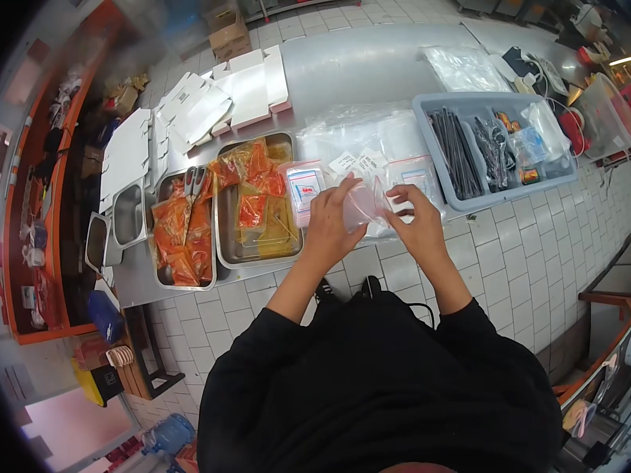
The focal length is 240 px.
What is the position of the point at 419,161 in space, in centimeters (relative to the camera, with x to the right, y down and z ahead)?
(23.3, -17.1, 49.6)

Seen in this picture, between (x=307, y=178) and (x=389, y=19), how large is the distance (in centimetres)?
218.6

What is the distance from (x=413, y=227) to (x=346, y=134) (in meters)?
0.329

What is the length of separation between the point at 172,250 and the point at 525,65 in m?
1.280

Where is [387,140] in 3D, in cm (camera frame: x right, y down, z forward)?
(17.0, -23.2, 53.4)

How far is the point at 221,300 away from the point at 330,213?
1.349 meters

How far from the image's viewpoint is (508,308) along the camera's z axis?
1.177 meters

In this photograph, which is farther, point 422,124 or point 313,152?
point 313,152

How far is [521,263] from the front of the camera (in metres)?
1.193

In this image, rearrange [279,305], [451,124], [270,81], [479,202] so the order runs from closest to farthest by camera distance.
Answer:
[279,305] < [479,202] < [451,124] < [270,81]

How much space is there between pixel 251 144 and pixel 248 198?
13.4cm

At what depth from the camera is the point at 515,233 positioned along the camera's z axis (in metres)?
1.230

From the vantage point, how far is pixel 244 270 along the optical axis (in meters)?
0.562

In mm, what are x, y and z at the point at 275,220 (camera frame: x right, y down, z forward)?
(-95, -38, 565)

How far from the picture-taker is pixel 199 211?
21.48 inches

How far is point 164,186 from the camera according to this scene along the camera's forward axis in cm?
58.6

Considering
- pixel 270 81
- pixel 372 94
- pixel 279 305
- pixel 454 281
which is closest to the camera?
pixel 454 281

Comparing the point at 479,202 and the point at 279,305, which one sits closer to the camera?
the point at 279,305

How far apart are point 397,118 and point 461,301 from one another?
0.451 meters

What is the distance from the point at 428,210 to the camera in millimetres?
325

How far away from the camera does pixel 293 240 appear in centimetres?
55.6

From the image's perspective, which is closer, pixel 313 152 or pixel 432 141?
pixel 432 141

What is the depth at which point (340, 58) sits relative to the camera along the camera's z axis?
0.587m
